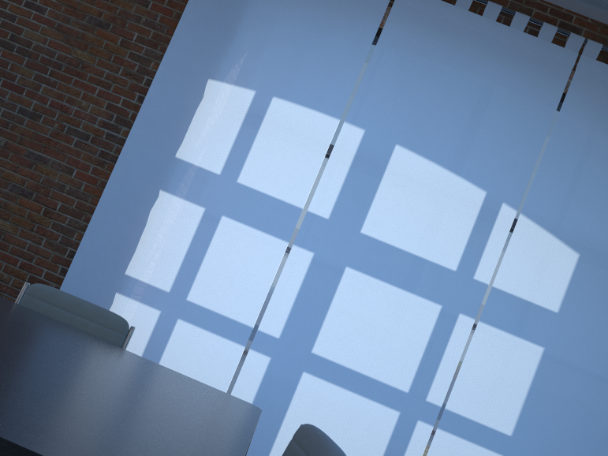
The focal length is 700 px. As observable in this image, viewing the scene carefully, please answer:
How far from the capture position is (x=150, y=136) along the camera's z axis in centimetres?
481

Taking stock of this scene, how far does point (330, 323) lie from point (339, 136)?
128cm

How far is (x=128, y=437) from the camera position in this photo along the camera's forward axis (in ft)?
5.30

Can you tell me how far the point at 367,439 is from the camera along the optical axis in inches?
180

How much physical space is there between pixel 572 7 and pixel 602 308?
83.3 inches

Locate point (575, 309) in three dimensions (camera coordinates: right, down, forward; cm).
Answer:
(180, 54, 470)

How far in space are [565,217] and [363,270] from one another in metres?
1.41

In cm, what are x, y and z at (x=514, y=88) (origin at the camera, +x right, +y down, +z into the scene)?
(145, -96, 489)

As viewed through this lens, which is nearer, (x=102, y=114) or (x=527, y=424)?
(x=527, y=424)

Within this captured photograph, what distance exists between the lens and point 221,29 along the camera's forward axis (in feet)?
16.1

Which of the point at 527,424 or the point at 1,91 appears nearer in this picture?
the point at 527,424

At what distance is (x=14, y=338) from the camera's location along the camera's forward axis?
2.23 metres

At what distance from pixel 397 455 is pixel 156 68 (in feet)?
10.2

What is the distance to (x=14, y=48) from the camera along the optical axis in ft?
16.3

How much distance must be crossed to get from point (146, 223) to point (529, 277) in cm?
261

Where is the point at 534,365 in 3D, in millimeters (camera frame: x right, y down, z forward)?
(1519, 910, 4643)

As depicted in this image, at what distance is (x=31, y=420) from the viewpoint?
56.2 inches

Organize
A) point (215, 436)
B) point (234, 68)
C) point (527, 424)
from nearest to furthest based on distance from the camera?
point (215, 436)
point (527, 424)
point (234, 68)

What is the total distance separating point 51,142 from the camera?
4.87 m

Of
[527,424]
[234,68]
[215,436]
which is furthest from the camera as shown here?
[234,68]

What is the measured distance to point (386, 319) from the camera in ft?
15.3

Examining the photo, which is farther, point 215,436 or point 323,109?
point 323,109

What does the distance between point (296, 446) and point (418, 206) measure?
2778 mm
